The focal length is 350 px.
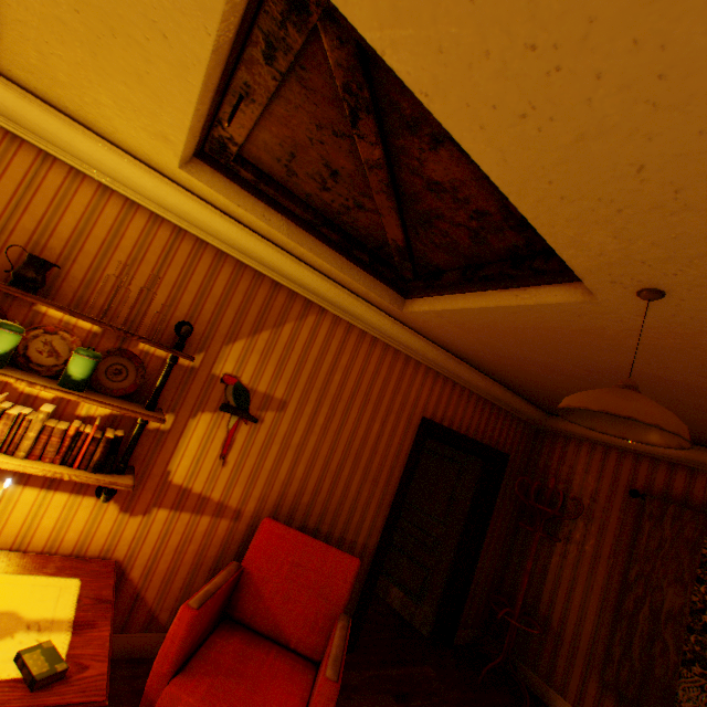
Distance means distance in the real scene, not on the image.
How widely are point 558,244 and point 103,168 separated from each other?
8.83 ft

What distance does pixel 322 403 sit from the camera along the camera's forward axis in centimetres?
325

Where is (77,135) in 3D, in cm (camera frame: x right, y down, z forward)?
(-167, -132, 214)

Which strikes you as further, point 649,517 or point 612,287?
point 649,517

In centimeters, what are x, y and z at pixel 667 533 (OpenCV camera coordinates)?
(323, 185, 363)

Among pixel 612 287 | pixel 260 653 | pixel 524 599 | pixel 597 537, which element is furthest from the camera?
pixel 524 599

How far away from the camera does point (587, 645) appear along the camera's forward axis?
12.7 ft

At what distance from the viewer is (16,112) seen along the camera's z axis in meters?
2.02

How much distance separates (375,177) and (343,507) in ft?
9.52

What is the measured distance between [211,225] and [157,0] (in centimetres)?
151

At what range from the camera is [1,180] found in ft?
6.73

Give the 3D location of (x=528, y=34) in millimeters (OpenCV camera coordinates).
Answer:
(436, -793, 879)

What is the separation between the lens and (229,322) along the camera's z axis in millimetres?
2771

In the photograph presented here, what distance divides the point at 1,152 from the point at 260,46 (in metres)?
1.80

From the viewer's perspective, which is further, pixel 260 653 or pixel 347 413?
pixel 347 413

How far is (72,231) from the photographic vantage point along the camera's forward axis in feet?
7.32

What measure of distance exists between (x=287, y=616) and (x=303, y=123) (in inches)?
122

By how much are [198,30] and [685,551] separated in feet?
17.7

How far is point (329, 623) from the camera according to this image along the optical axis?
8.16 ft

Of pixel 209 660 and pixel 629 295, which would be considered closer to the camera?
pixel 629 295

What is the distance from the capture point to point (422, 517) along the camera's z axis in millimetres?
4945

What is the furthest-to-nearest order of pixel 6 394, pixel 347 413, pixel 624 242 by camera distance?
pixel 347 413 → pixel 6 394 → pixel 624 242

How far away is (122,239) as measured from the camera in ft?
7.79
